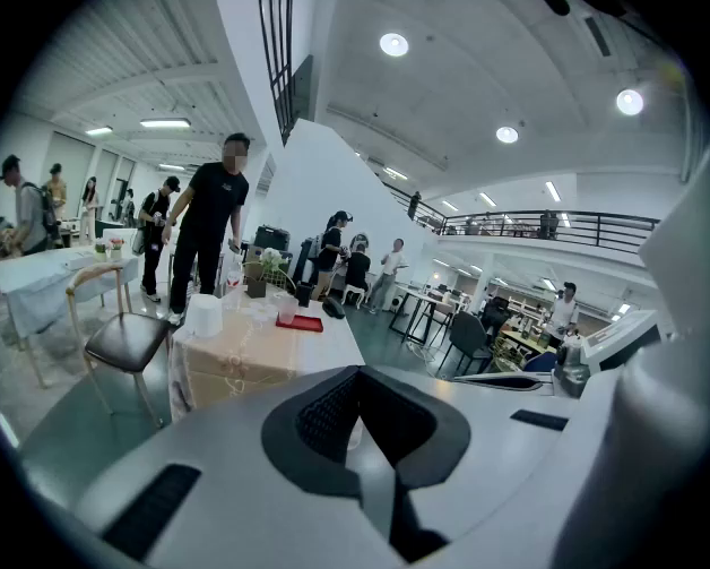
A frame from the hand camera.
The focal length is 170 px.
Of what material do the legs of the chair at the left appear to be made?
Light-coloured wood
Measure pixel 244,215 to the tray @ 301,325, straight line. (Unit: m)
Straight line: 2.63 m.
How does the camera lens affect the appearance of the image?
The image shows strong wide-angle distortion, with curved lines and dark, rounded corners.
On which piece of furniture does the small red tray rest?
On the cloth-covered table
What's the depth of pixel 244,215 in this frame? (Unit: m)
Estimated at 2.37 m.
